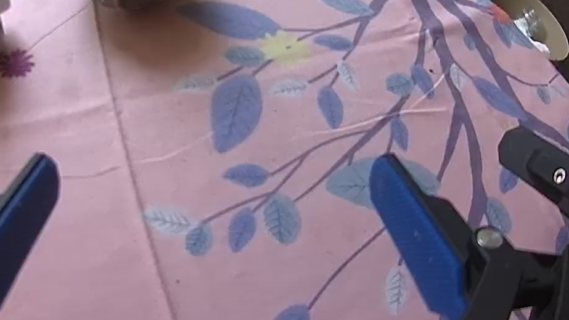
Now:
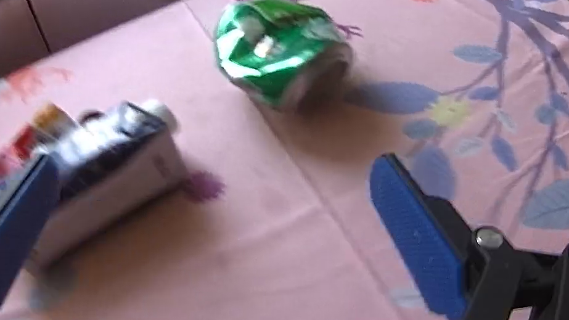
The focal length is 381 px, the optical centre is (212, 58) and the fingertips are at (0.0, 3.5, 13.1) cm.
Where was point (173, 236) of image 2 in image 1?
out of view
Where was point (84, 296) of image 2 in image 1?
out of view
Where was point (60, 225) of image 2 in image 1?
out of view
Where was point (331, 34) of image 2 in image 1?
out of view
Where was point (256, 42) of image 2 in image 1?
out of view
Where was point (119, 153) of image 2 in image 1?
out of view
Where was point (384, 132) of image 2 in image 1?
[204, 50]
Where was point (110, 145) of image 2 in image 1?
out of view
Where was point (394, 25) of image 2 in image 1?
out of view
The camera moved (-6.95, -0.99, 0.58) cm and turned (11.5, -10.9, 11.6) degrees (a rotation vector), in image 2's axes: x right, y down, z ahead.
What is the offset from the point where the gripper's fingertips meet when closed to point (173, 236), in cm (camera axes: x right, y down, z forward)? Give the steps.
Match in image 1: out of view, so can't triangulate
Depth: about 20.2 cm
Right of the camera: about -2.3 cm
Down from the camera: about 10.3 cm
Offset = (right, down, depth) - fingertips = (-2.3, 10.3, 20.2) - (0.0, 3.5, 13.1) = (-2.3, 6.8, 7.1) cm
Between the fingers? no
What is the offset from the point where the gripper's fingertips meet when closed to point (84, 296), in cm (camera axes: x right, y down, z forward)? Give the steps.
Match in image 1: out of view, so can't triangulate
Depth: about 17.5 cm
Right of the camera: about -7.2 cm
Down from the camera: about 13.5 cm
Offset = (right, down, depth) - fingertips = (-7.2, 13.5, 17.5) - (0.0, 3.5, 13.1) = (-7.2, 10.0, 4.4) cm
Between the fingers? no
